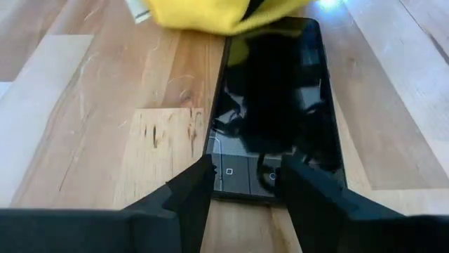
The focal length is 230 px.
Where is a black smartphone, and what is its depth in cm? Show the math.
Position in the image: (271, 122)
Opposite edges: (210, 122), (332, 102)
Span in pixels = √((332 - 210)² + (122 - 102)²) = 124 px
Physical span ≈ 8.7 cm
Distance = focal length · physical span / span in pixels = 230 · 8.7 / 124 = 16.1 cm
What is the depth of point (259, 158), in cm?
13.6
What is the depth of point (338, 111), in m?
0.17
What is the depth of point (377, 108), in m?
0.17
